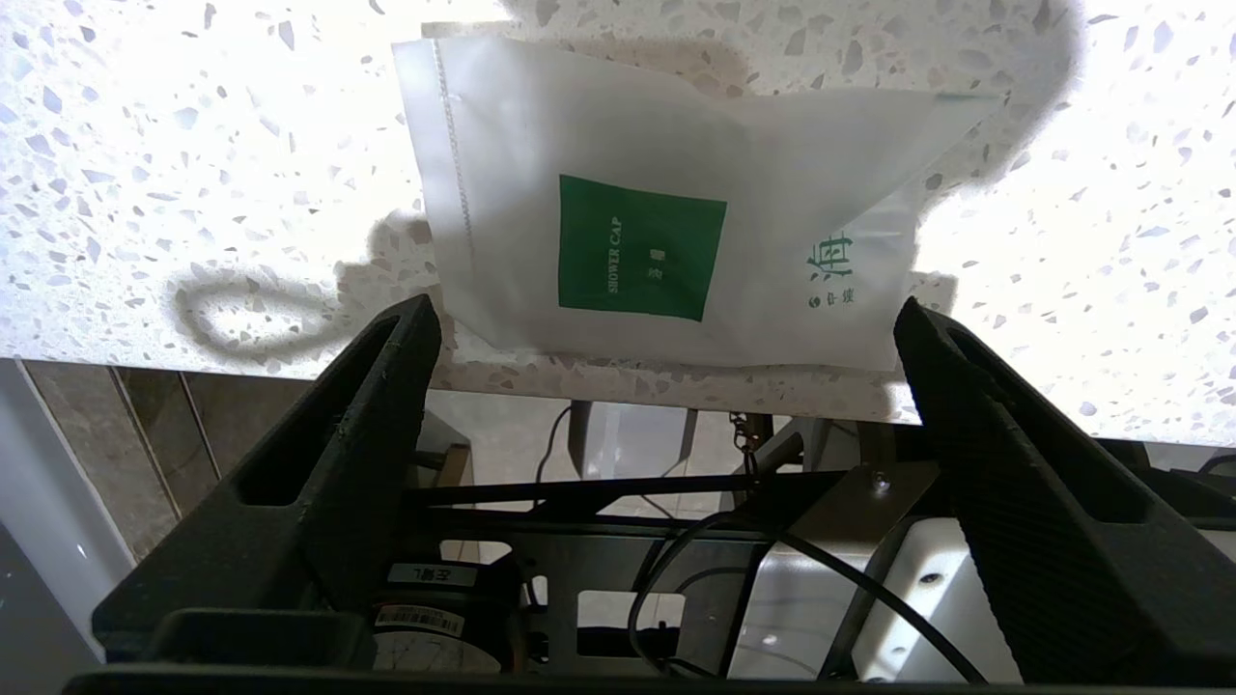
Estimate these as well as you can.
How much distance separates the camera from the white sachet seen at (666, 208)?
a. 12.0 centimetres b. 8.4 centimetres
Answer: a
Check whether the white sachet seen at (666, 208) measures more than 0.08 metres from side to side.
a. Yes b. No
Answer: b
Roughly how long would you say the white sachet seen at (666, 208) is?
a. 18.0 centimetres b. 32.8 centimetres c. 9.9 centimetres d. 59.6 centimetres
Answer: c
